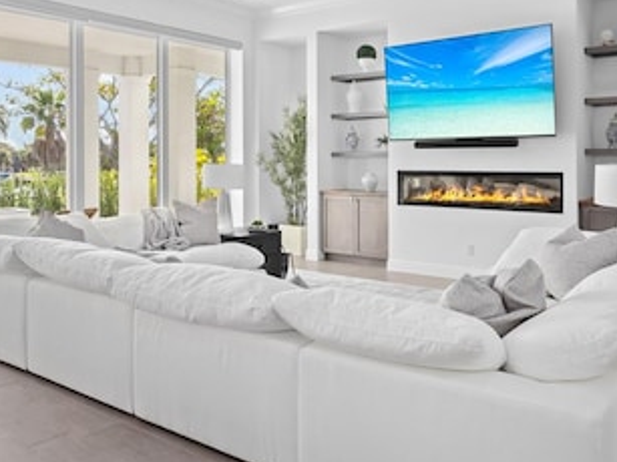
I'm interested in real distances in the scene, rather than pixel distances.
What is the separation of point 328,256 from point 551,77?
3.18 m

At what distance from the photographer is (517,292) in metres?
2.14

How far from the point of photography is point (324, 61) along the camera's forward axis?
23.4ft

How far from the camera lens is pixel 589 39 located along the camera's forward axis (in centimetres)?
551

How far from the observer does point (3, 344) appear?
3.61 metres

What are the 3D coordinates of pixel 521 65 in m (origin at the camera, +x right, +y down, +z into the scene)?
(1.85, -1.44, 5.34)

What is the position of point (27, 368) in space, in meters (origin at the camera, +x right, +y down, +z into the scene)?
(-1.47, 0.70, 3.49)

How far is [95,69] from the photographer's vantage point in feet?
19.8

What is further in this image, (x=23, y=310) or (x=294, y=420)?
(x=23, y=310)

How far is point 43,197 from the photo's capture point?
5730 millimetres

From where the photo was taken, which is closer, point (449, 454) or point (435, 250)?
point (449, 454)

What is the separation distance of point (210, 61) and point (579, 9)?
401 cm

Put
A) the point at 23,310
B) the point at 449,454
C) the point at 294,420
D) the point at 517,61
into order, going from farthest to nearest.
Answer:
the point at 517,61, the point at 23,310, the point at 294,420, the point at 449,454

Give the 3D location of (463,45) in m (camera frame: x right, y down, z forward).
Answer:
(1.43, -1.72, 5.67)

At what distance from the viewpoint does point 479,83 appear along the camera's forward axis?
5.62m

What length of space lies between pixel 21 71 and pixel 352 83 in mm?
3535

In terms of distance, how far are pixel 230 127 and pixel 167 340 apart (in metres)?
5.23

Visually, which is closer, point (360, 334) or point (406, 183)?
point (360, 334)

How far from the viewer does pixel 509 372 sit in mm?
1858

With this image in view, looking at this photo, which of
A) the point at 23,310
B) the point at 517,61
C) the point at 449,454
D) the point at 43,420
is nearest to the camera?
the point at 449,454

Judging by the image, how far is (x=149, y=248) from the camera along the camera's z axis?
5160mm

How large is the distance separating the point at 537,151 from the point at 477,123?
0.59m

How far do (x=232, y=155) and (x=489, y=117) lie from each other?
3.22m
